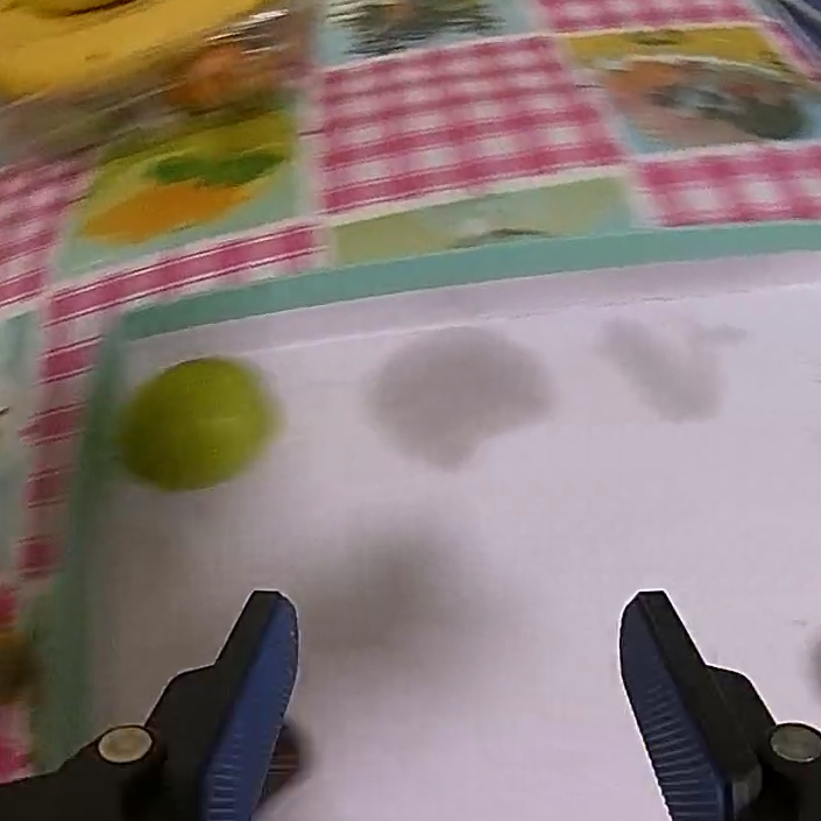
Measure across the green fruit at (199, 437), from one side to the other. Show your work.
True span: about 3.6 cm
Opposite edges: (170, 368), (219, 484)
Apparent span = sqrt((219 - 170)^2 + (484 - 368)^2) = 126 px
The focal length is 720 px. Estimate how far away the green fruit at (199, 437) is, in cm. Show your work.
Distance from the camera = focal length * true span / apparent span = 720 * 3.6 / 126 = 20.6 cm
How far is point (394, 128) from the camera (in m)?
0.28
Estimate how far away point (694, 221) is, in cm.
24.3
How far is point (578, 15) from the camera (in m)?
0.33
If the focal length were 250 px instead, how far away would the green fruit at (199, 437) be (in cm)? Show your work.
Distance from the camera = focal length * true span / apparent span = 250 * 3.6 / 126 = 7.1 cm
